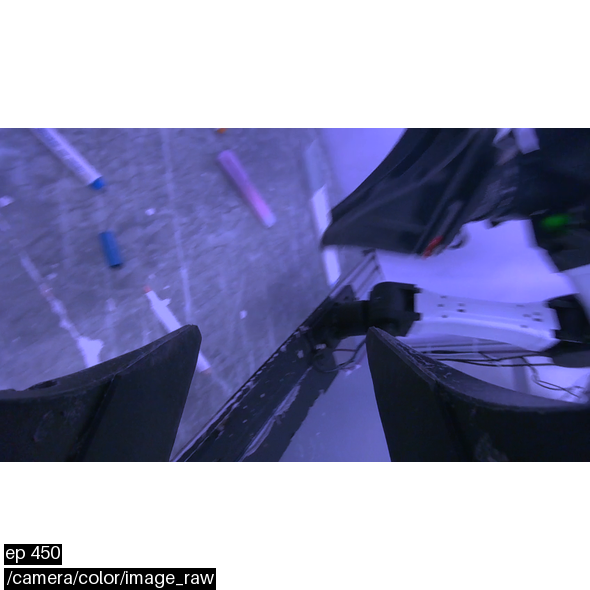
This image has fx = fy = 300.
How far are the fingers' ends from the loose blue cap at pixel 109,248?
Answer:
about 204 millimeters
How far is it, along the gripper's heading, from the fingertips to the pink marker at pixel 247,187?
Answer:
about 296 millimeters
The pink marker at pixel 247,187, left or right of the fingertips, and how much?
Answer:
62 millimeters to the left
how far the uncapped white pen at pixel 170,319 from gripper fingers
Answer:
about 194 millimeters
